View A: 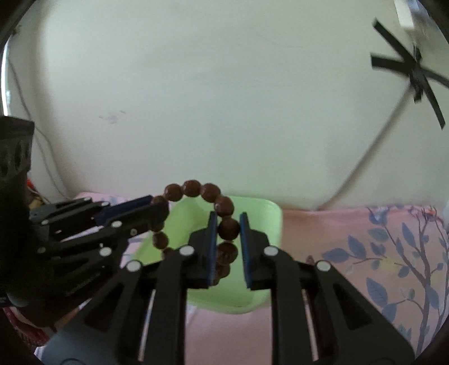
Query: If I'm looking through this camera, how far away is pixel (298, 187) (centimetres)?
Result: 24.3 centimetres
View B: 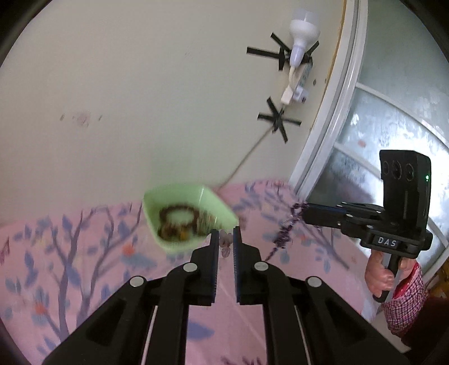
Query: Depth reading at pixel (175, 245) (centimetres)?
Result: 26.1 centimetres
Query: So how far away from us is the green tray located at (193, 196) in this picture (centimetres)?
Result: 43.2 centimetres
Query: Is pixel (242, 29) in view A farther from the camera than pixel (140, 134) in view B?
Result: no
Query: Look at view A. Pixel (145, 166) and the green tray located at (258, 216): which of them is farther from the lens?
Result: pixel (145, 166)
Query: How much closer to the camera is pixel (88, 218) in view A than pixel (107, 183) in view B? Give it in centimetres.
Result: 19.6 centimetres
